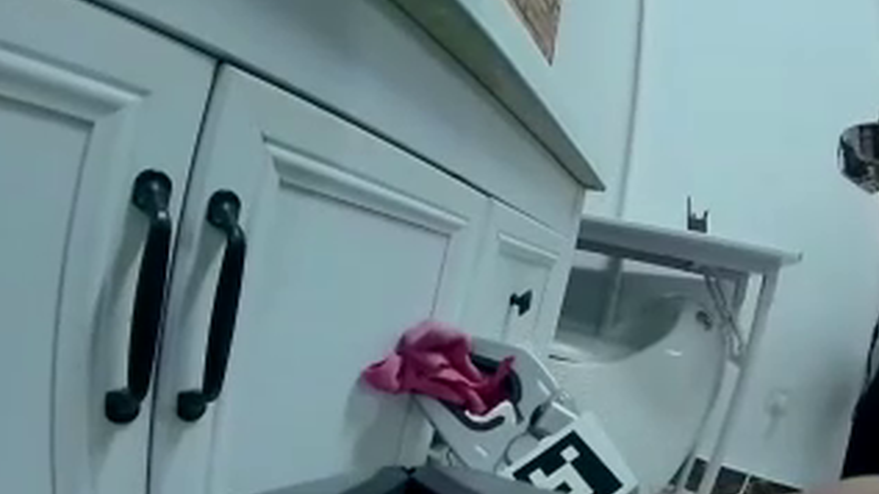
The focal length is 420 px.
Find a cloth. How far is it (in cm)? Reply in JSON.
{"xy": [433, 362], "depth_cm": 31.8}
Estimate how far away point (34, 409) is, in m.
0.148
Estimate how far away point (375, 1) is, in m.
0.253
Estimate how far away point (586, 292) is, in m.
1.431
